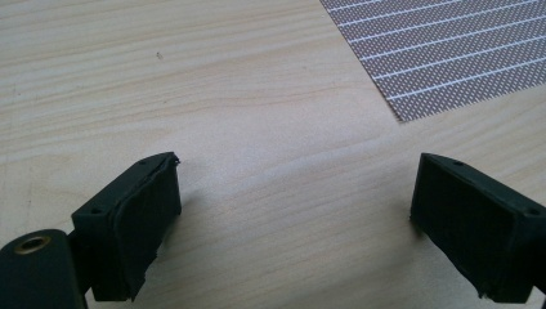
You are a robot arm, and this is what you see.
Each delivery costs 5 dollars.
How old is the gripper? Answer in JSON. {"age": null, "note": "can't tell from the photo"}
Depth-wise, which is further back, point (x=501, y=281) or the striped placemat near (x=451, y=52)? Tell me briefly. The striped placemat near (x=451, y=52), it's more distant.
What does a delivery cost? 5 dollars
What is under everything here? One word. Table
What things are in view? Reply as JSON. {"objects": ["striped placemat", "pale wooden table", "two black gripper jaws"]}
